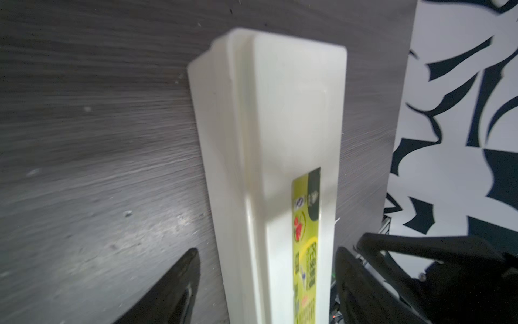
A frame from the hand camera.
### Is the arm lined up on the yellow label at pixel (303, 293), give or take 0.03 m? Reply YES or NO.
NO

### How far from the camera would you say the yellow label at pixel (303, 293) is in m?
About 0.138 m.

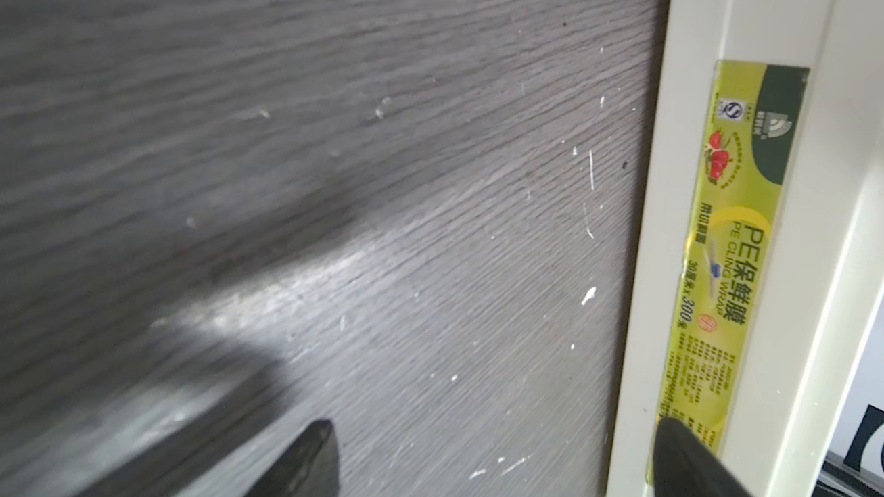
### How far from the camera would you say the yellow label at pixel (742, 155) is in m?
About 0.157 m.

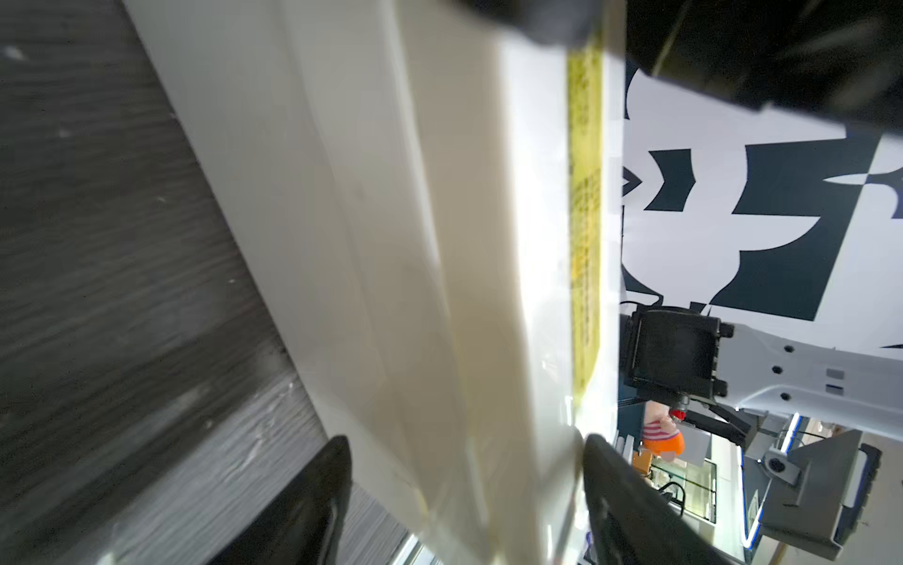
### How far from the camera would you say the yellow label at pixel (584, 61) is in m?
About 0.062 m.

